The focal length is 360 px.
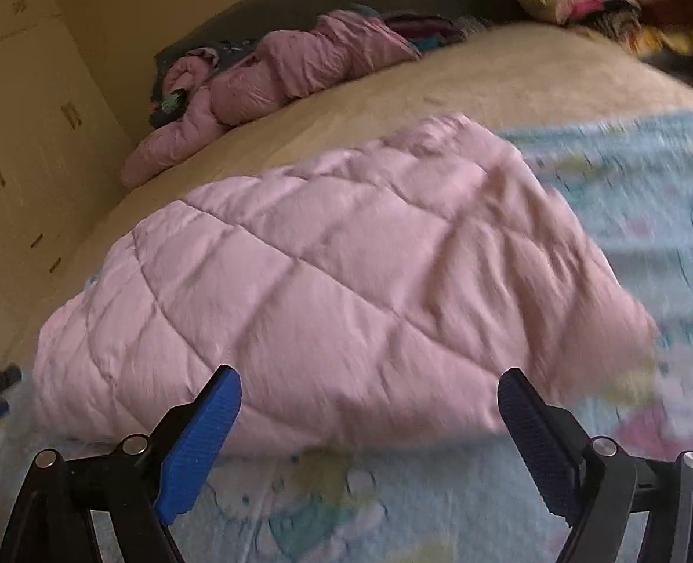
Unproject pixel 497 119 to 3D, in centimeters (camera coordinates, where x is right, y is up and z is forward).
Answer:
(22.1, 24.1, 45.5)

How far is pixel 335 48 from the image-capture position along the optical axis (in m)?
1.01

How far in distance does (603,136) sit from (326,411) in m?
0.42

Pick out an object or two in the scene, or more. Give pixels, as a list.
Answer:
- printed sheet (692, 302)

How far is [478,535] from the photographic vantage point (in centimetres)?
12.9

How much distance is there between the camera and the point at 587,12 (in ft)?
2.60

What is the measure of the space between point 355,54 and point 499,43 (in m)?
0.47

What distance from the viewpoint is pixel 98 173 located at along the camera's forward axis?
81.52 inches

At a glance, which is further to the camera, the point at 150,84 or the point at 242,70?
the point at 150,84

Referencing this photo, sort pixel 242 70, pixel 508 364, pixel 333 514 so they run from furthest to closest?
pixel 242 70 > pixel 333 514 > pixel 508 364

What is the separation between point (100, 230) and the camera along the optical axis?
3.701ft

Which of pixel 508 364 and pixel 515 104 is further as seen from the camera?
pixel 515 104

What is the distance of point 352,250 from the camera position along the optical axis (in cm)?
18.6

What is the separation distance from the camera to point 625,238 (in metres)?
0.21

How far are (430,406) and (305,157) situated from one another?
55.4 centimetres

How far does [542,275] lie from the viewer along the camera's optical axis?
0.14 m

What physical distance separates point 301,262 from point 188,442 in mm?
127

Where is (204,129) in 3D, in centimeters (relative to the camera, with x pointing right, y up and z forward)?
(-58.3, 60.9, 127.1)
